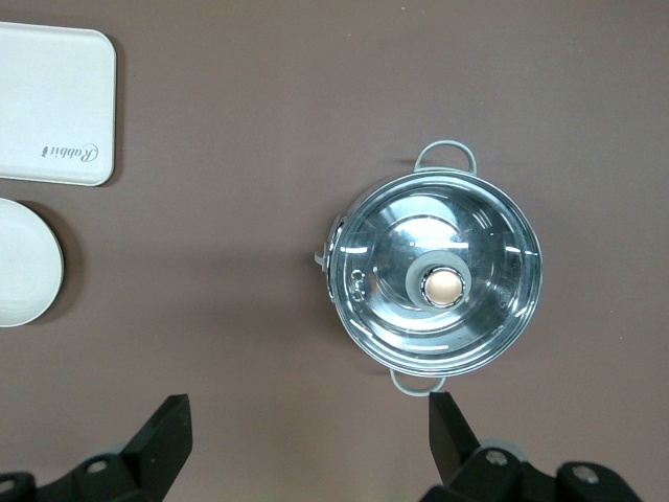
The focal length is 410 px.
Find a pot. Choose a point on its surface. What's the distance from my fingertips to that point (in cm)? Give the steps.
Where the fingertips would meet: pixel (310, 400), depth ≈ 16.4 cm
Pot: pixel (431, 261), depth ≈ 42.4 cm
Forward = object depth - fingertip depth = 42.4 - 16.4 = 26.0 cm
Right of the fingertips ≈ 10.9 cm
Down from the fingertips ≈ -5.0 cm
Distance = √(forward² + right² + down²) = √(26.0² + 10.9² + (-5.0)²) = 28.6 cm
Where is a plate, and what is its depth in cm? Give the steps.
Location: (31, 256)
Opposite edges: (31, 211), (31, 320)
Span in the image = 320 - 211 = 109 px
Actual span ≈ 16.8 cm
Distance from the camera = focal length · actual span / span in the image = 410 · 16.8 / 109 = 63.2 cm
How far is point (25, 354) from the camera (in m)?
0.646
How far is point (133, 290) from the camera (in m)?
0.624
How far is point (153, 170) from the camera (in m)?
0.599
